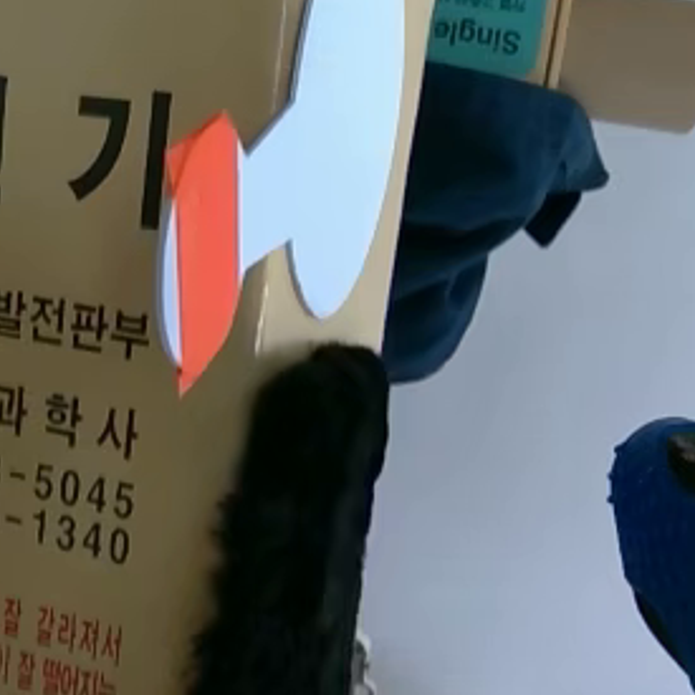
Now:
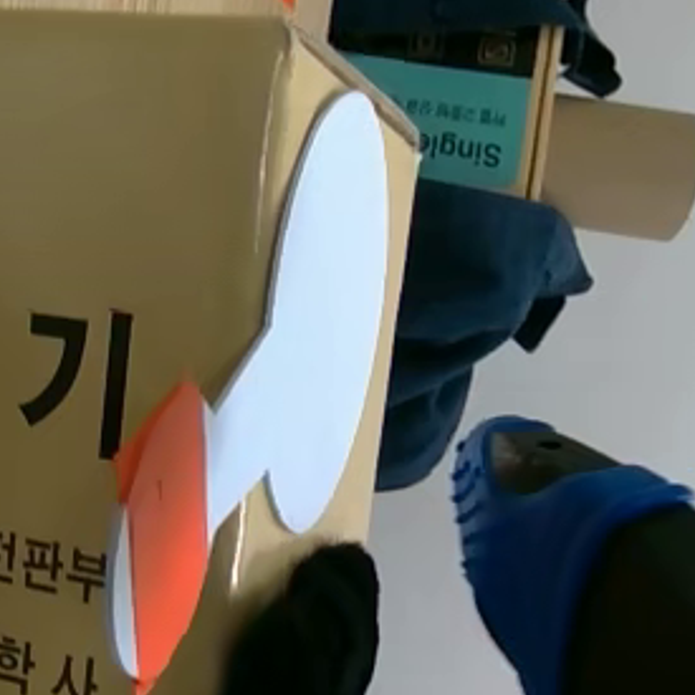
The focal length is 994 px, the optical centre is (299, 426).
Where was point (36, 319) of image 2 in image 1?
[84, 101]
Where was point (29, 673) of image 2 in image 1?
[76, 426]
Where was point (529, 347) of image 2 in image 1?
[542, 241]
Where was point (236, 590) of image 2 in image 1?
[261, 347]
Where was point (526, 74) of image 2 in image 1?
out of view
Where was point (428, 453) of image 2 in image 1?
[441, 345]
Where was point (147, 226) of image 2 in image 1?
[185, 11]
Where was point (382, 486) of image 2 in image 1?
[396, 376]
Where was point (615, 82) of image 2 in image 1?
out of view
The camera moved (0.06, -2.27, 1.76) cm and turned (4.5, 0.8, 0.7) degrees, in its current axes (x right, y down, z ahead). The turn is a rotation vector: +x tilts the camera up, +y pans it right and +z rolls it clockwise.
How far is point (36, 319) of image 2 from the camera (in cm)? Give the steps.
Same point in image 1: (84, 101)
Lens distortion: small
With the camera's turn undone = (84, 101) rotated by (-4.5, -0.8, -0.7) degrees = (71, 187)
Parallax in y = 187 - 319 = -132 px
Pixels from centre = 187 - 426 = -239 px
Depth = (focal length * move down - pixels from centre * move ahead) / parallax = (994 * (-2.27) - (-239) * 1.76) / (-132) = (-2256.38 - (-420.64)) / (-132) = -1835.74 / (-132) = 13.9 cm
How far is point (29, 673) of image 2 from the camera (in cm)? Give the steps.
Same point in image 1: (76, 426)
Lens distortion: small
With the camera's turn undone = (76, 426) rotated by (-4.5, -0.8, -0.7) degrees = (61, 507)
Parallax in y = 507 - 673 = -166 px
Pixels from centre = 507 - 426 = 81 px
Depth = (focal length * move down - pixels from centre * move ahead) / parallax = (994 * (-2.27) - 81 * 1.76) / (-166) = (-2256.38 - 142.56) / (-166) = -2398.94 / (-166) = 14.5 cm
